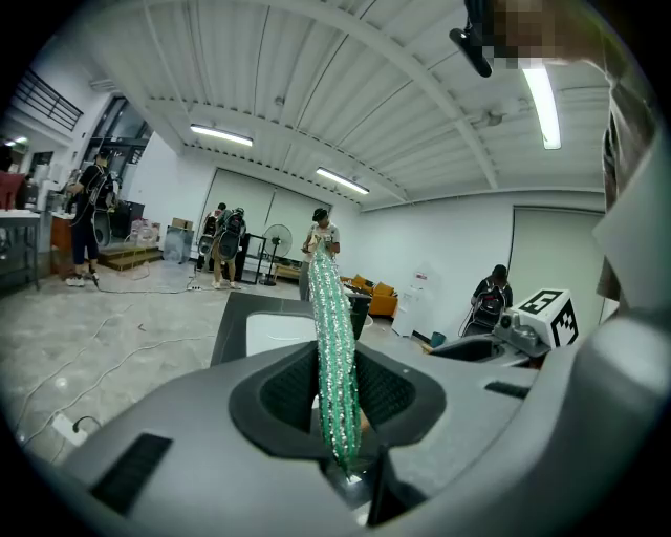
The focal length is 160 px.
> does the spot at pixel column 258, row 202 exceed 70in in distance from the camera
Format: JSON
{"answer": true}
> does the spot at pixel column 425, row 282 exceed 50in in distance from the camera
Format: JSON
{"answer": true}
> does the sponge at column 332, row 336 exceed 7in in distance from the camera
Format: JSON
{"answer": false}
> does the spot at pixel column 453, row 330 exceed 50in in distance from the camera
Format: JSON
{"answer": true}
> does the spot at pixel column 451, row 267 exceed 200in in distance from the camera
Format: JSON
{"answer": false}
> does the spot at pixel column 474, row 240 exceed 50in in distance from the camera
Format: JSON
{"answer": true}
